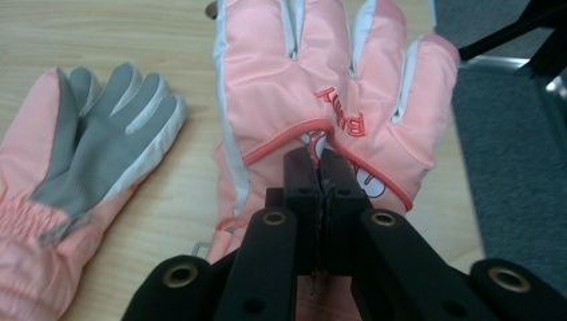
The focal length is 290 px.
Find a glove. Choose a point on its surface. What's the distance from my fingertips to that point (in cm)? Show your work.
Where the fingertips would meet: at (305, 182), depth ≈ 11.2 cm
Glove: at (304, 87), depth ≈ 11.7 cm
Forward = object depth − fingertip depth = 11.7 − 11.2 = 0.5 cm
Right of the fingertips ≈ 0.0 cm
Down from the fingertips ≈ -3.8 cm
Total distance = √(forward² + right² + down²) = √(0.5² + 0.0² + (-3.8)²) = 3.8 cm
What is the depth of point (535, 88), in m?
1.089
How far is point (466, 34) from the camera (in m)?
1.257
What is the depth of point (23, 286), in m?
0.157
